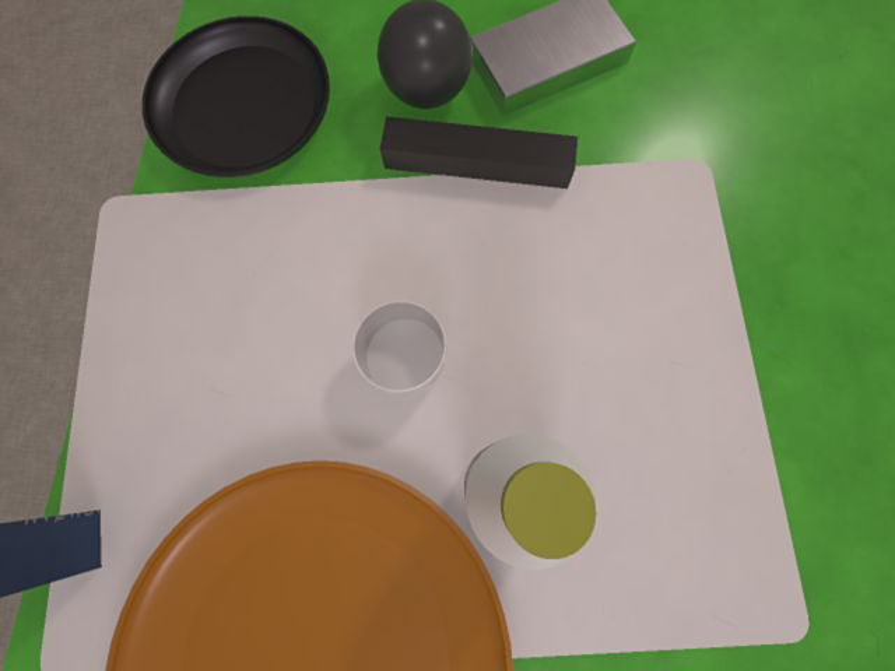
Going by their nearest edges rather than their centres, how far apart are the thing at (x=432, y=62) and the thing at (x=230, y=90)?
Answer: 1.6 inches.
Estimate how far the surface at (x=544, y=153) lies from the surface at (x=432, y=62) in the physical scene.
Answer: 3.7 inches.
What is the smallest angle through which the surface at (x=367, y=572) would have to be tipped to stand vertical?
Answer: 90°.
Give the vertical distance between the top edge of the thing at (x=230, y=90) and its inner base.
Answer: 0.5 inches.
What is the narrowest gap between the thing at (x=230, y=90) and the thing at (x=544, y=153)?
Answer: 1.9 inches.
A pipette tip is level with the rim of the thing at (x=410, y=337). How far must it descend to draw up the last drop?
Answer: 1.2 inches.
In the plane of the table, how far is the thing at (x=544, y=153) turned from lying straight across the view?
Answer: 8°.
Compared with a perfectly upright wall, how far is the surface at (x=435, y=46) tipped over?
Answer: 52°.
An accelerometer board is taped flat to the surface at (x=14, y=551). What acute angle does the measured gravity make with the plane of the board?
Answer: 0°.
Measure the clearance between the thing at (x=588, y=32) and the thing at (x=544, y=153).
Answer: 1.1 inches.
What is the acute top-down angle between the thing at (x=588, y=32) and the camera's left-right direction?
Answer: 25°.
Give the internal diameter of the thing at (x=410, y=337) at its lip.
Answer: 2.1 inches.
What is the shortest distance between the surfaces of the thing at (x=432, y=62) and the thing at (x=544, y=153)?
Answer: 0.5 inches.
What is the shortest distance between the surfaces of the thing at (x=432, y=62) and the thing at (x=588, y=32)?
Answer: 0.4 inches.
